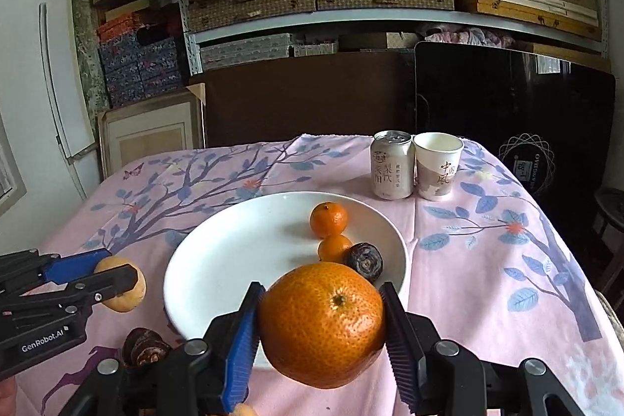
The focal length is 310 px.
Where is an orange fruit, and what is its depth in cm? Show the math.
Location: (327, 217)
Edge pixels: (309, 223), (347, 214)
Span in the image = √((347 − 309)² + (223 − 214)²) = 39 px
True span ≈ 4.6 cm
Depth = focal length × true span ÷ span in the image = 310 × 4.6 ÷ 39 = 36.6 cm
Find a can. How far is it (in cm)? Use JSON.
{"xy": [391, 148], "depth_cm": 40.3}
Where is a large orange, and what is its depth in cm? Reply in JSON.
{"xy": [321, 316], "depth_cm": 8.8}
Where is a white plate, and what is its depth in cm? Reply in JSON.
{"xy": [261, 238], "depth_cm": 38.3}
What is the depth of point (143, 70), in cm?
121.1
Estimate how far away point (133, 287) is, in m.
0.178
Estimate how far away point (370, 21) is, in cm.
108.6
